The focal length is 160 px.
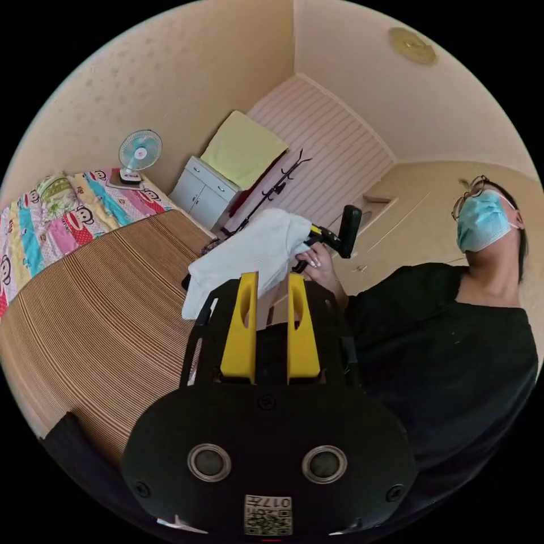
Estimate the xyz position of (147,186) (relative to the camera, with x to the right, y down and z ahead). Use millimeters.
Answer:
(-939, -677, 828)

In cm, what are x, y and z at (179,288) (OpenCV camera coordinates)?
(-39.7, 4.2, 59.7)

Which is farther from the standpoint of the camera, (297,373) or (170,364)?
(170,364)

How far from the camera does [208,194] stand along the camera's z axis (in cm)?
154.8

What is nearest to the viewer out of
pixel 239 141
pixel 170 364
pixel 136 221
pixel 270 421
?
pixel 270 421

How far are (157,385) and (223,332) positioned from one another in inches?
20.66

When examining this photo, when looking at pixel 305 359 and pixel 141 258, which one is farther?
pixel 141 258

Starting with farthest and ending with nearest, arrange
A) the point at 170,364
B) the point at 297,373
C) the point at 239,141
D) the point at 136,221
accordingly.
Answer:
the point at 239,141
the point at 136,221
the point at 170,364
the point at 297,373

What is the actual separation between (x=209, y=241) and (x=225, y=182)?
97.8 cm

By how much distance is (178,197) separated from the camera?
1557 millimetres

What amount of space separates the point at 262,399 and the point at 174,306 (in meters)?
0.620

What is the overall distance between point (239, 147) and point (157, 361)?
2.012m

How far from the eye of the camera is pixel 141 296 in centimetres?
45.1

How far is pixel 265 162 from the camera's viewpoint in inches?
59.08

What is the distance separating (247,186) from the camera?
164.7cm

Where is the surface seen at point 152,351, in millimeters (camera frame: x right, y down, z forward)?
(-391, 234, 388)

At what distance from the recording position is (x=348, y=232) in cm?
32.2

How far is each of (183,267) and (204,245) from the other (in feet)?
0.827

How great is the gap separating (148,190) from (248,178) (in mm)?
1108

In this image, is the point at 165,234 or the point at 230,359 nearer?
the point at 230,359

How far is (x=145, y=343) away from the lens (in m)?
0.383

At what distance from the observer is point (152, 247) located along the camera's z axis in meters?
0.599

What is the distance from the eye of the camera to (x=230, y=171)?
1.548 m
